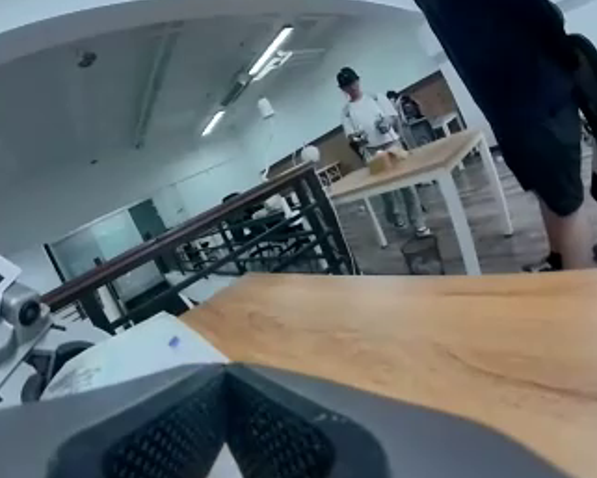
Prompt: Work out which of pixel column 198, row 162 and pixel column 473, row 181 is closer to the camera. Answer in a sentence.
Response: In the comparison between pixel column 198, row 162 and pixel column 473, row 181, the closer to the camera is pixel column 473, row 181.

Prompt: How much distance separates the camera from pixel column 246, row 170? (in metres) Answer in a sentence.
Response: Judging by eye, pixel column 246, row 170 is 6.75 m from the camera.

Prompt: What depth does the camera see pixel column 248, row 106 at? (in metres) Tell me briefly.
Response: The depth of pixel column 248, row 106 is 5.78 m.

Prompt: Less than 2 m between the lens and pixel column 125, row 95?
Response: No.

